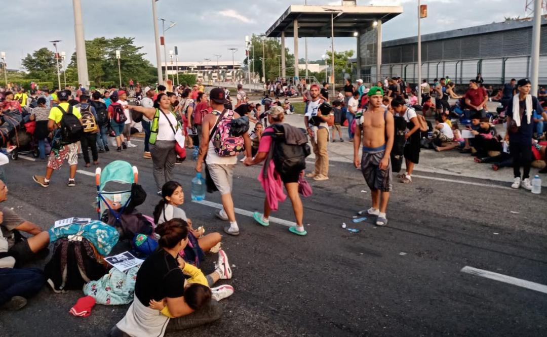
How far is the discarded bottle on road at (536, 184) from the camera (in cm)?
826.6
